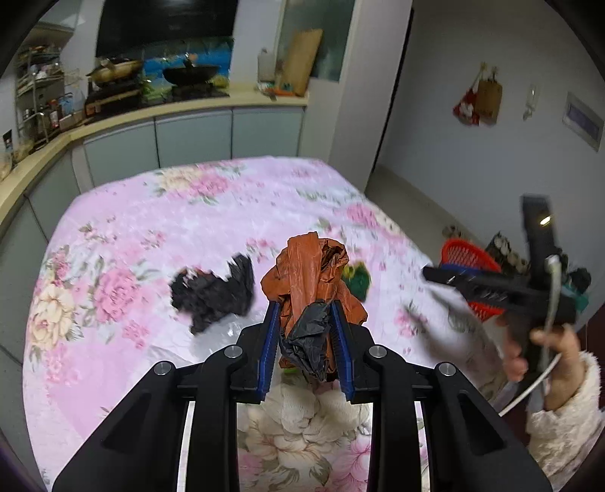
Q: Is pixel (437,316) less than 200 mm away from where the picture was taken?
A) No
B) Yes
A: A)
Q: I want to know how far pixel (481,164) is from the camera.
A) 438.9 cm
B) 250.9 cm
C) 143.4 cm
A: C)
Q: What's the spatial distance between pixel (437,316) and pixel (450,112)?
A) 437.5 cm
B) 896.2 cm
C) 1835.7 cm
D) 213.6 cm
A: D)
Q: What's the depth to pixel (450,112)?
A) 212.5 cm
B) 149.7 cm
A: B)
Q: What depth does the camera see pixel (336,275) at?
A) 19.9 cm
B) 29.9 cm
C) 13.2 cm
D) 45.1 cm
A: C)
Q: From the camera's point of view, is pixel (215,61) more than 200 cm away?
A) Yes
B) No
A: B)
